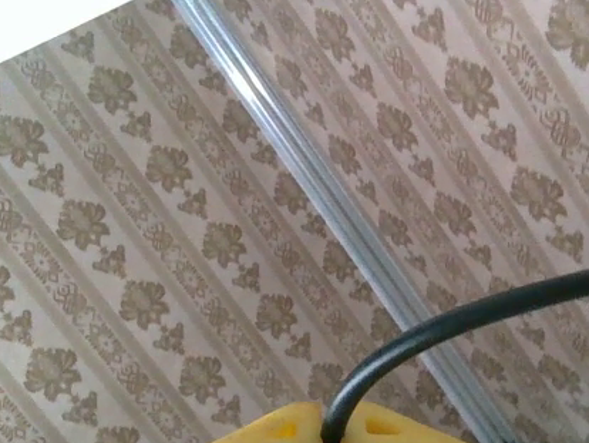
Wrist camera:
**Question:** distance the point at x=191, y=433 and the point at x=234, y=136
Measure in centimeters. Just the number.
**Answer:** 43.4

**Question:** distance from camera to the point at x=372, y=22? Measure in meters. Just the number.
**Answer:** 0.608

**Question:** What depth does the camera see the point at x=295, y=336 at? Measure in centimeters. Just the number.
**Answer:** 85.0

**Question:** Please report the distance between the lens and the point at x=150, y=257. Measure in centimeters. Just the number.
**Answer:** 78.8

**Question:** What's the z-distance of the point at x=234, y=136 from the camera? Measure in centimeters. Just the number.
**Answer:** 85.4

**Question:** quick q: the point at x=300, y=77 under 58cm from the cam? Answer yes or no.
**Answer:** No.

